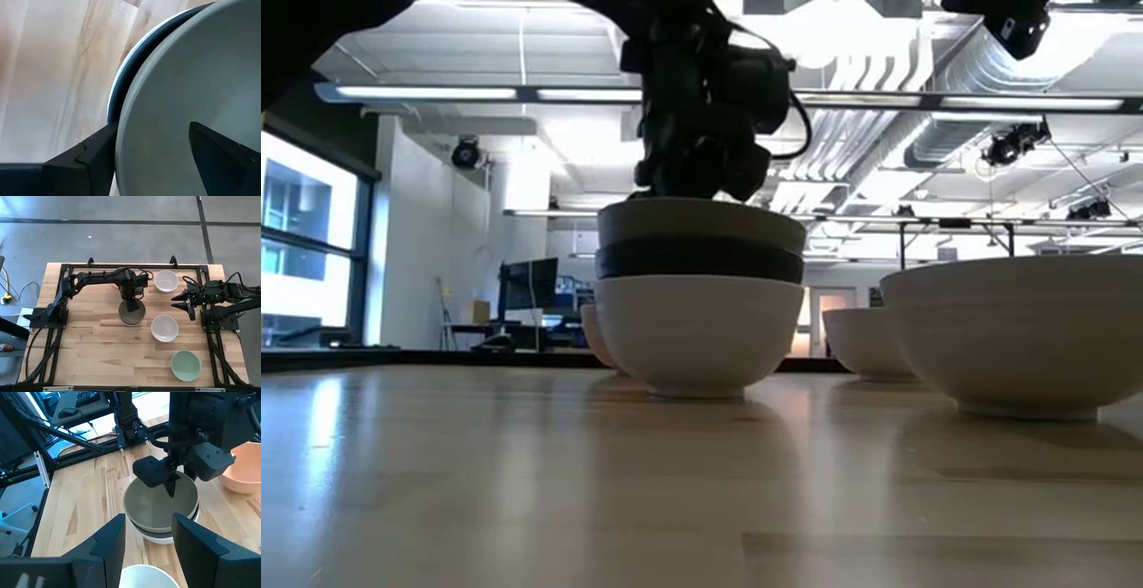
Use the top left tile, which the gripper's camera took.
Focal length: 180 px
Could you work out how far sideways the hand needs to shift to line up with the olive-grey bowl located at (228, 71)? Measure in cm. 4.7 centimeters right to line up with the olive-grey bowl located at (228, 71).
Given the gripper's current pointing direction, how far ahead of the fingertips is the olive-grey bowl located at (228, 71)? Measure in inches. Roughly 0.8 inches.
